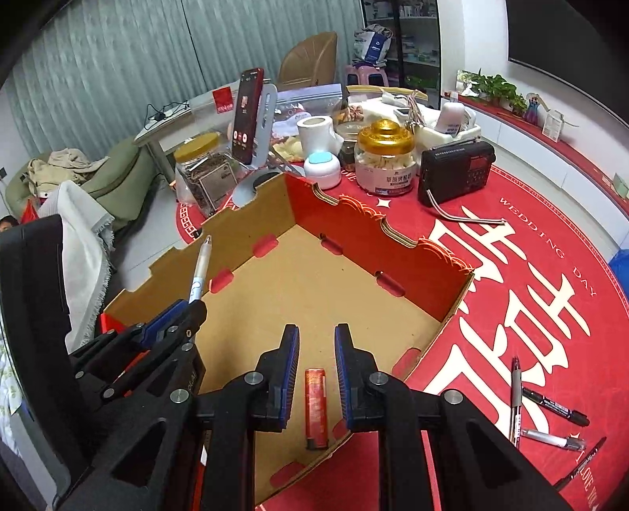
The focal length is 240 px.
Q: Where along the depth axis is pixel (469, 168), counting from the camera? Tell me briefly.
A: 31.3 cm, roughly.
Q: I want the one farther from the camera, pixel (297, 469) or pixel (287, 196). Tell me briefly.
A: That would be pixel (287, 196).
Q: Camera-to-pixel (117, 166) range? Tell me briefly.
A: About 110.9 cm.
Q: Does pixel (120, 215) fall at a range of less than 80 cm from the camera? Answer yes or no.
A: no
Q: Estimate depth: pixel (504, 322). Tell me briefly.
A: 21.0 cm from the camera.
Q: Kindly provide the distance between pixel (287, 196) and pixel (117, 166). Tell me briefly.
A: Roughly 153.9 cm in a straight line.
